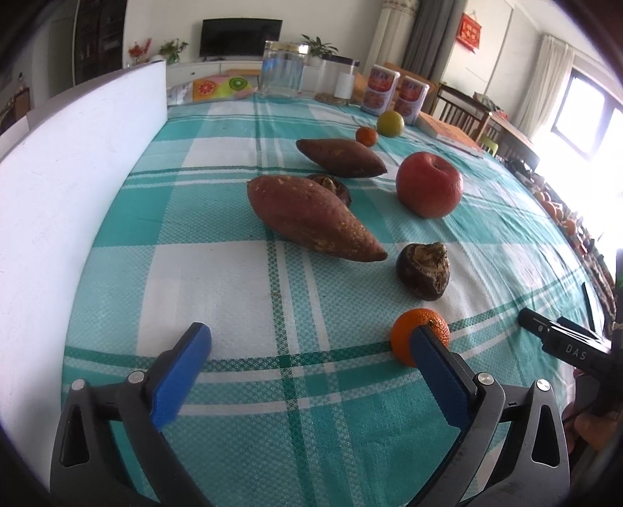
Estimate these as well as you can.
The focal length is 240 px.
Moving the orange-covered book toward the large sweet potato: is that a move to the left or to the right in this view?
left

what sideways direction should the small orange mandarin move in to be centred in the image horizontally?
left

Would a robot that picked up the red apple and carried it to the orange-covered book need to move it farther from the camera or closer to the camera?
farther

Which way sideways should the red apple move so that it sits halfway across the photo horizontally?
left

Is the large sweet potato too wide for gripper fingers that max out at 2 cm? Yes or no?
Yes

